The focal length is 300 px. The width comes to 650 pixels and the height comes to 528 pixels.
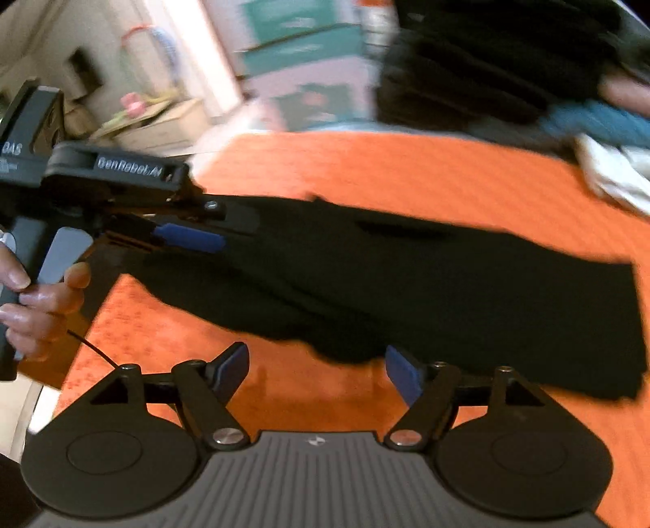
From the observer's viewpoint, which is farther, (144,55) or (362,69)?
(144,55)

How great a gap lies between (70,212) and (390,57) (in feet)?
1.24

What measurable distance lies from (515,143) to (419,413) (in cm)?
37.7

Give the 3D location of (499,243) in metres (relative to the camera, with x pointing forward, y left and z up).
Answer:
(0.227, -0.161, 0.030)

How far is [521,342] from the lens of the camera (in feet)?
0.60

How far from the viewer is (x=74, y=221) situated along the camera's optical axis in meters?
0.14

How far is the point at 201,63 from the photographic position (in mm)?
1967

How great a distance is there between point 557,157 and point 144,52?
3.54m

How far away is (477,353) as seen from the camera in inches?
7.55

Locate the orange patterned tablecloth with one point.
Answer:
[406,171]

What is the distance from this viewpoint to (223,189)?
0.37 meters

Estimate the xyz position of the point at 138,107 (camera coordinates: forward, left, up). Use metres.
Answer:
(2.192, 1.698, 1.632)

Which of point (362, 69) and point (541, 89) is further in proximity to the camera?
point (362, 69)

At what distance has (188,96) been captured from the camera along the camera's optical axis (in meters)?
2.30

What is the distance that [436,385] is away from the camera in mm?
79

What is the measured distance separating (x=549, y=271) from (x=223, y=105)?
2.81m

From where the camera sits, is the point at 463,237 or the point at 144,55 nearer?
the point at 463,237

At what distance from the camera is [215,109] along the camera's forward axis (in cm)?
230.4

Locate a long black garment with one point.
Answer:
[406, 284]
